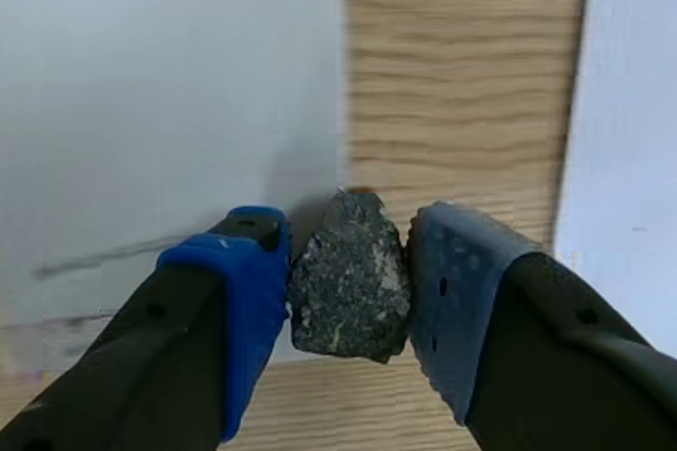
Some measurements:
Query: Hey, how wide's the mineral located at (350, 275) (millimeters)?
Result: 21 mm
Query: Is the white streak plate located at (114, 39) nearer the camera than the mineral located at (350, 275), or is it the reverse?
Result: the white streak plate
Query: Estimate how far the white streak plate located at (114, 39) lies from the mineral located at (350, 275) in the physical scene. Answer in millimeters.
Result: 55 mm
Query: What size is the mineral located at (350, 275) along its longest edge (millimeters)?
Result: 31 mm
